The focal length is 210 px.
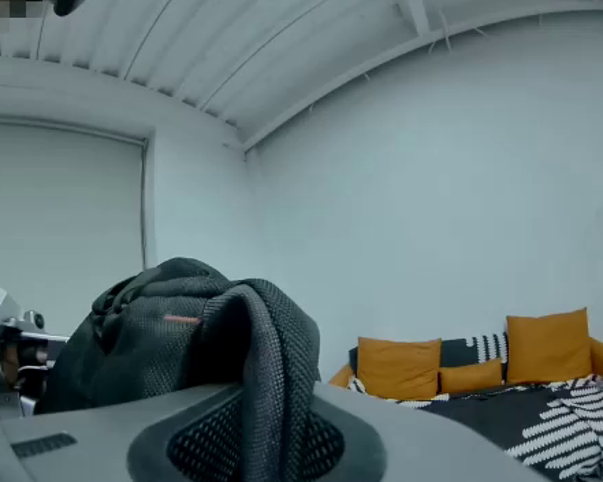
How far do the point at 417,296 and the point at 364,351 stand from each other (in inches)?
18.97

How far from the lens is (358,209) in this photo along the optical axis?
1.467 m

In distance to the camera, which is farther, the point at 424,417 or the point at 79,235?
the point at 79,235

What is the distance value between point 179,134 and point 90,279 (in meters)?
1.257

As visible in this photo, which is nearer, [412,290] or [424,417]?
[424,417]

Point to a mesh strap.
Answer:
(272, 384)

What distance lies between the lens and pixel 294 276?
1.660 metres

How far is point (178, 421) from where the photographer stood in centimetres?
4.5

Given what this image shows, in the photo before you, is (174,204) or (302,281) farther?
(302,281)

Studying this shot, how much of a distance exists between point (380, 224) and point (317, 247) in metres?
0.481

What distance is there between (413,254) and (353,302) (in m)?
0.507

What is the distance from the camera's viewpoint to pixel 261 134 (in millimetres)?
1834

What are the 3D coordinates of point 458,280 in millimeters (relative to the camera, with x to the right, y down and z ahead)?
(944, 197, 1105)

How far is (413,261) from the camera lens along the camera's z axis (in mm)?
1257

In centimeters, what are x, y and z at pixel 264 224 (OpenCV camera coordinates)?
(-33.0, -15.3, 186.6)

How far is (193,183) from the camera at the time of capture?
141.7cm

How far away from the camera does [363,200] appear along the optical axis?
4.782 feet

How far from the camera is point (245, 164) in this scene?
77.70 inches
